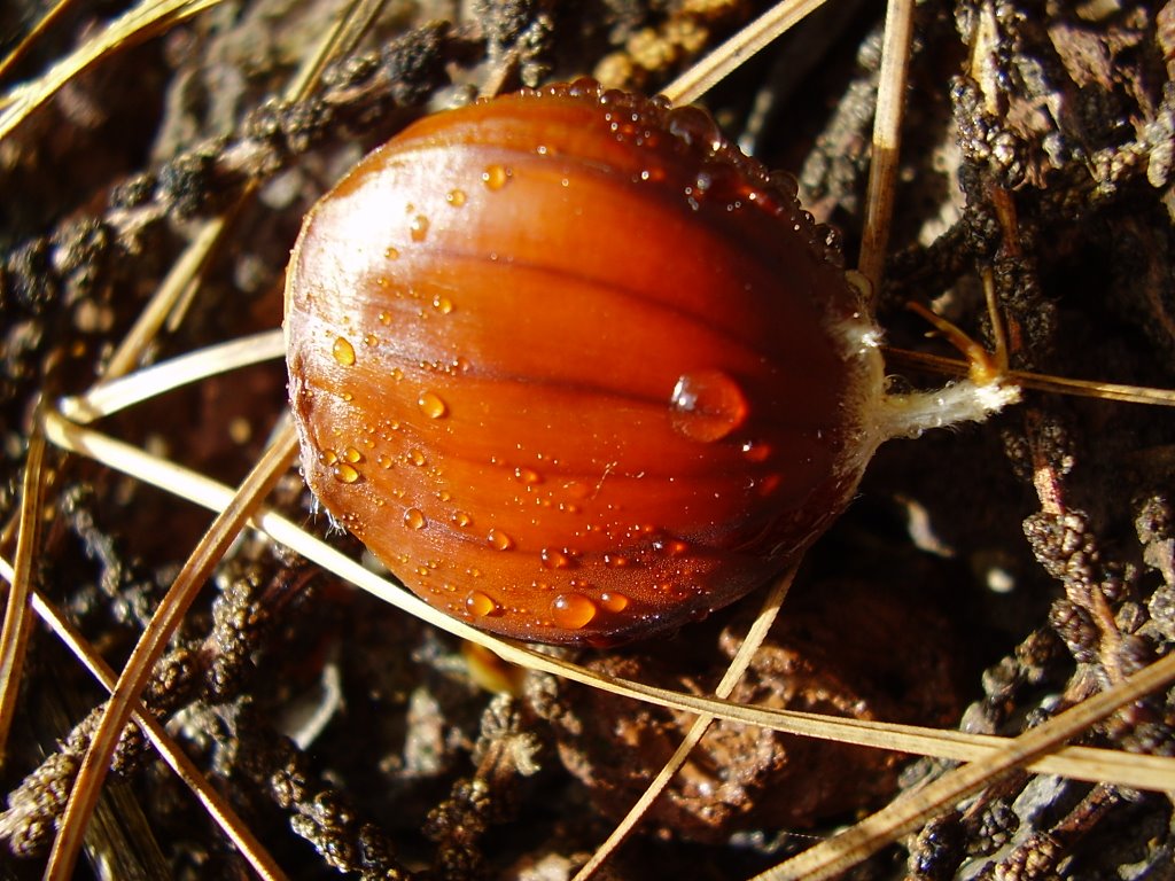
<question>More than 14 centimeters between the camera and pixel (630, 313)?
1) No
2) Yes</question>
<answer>1) No</answer>
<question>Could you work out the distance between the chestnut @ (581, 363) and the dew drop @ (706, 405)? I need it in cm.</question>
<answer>0.6 centimeters</answer>
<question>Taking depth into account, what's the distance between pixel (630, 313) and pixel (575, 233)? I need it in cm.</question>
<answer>0.4 centimeters</answer>
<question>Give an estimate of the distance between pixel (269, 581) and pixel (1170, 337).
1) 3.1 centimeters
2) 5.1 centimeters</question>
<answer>2) 5.1 centimeters</answer>
